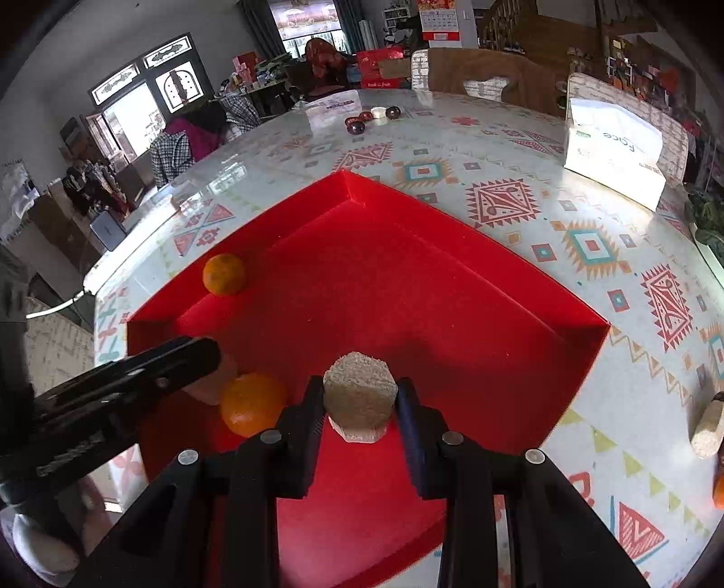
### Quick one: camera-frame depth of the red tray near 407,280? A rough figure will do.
Its depth is about 18 centimeters.

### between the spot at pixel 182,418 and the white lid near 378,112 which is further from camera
It would be the white lid near 378,112.

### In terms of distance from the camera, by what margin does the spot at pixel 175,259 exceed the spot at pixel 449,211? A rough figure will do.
Depth difference is 6 centimeters.

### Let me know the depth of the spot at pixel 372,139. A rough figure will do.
35 centimeters.

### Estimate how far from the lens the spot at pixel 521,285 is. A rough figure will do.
About 14 centimeters.

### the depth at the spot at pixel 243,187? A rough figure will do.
That's 34 centimeters.

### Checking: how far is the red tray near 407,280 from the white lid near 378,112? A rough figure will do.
About 40 centimeters, straight-line.

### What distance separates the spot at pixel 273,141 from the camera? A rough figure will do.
The depth is 46 centimeters.

